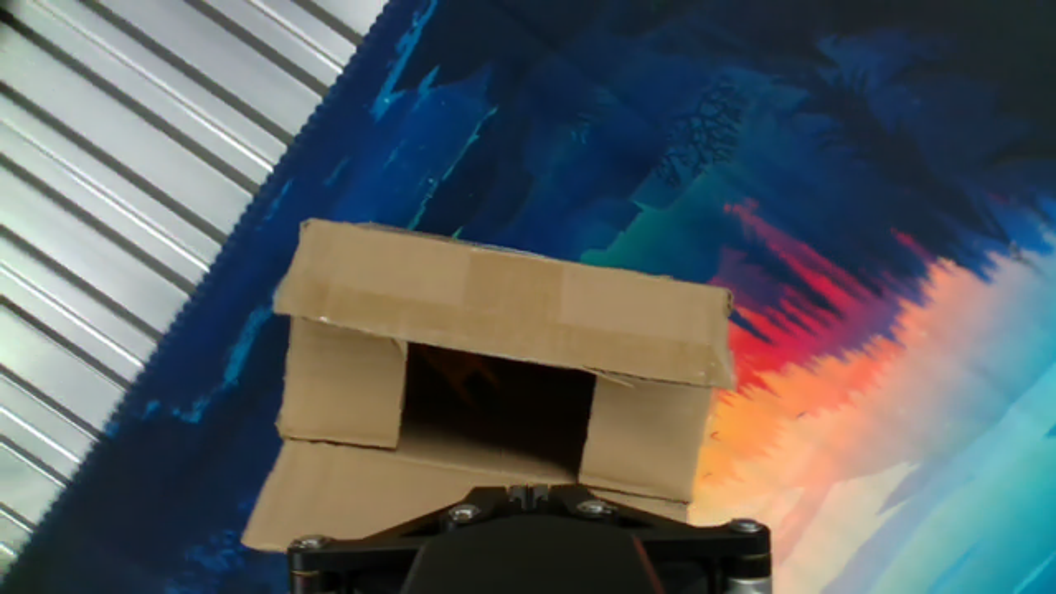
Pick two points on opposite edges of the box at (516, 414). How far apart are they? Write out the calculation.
Actual size ≈ 20.6 cm
Endpoints: (285, 383), (702, 440)
Size in pixels = sqrt((702 - 285)^2 + (440 - 383)^2) = 421 px
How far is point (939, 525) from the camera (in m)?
0.52
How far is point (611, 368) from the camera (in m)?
0.32
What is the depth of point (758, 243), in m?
0.50
